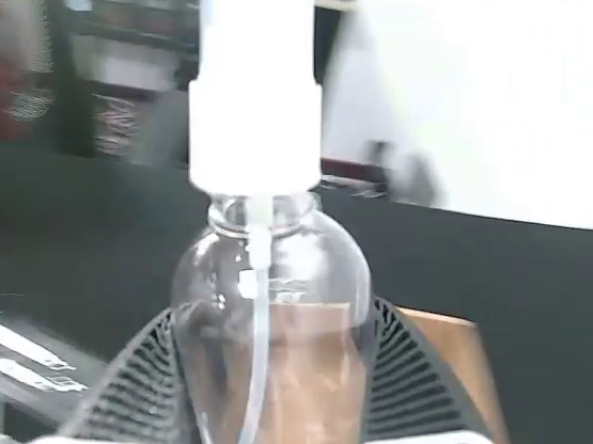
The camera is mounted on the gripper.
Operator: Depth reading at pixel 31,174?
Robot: 45.6 cm
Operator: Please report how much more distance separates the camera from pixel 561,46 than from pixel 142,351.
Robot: 70.0 cm
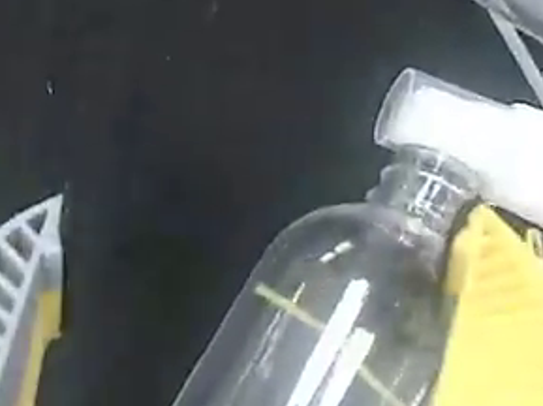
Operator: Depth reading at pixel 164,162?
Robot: 17.8 cm
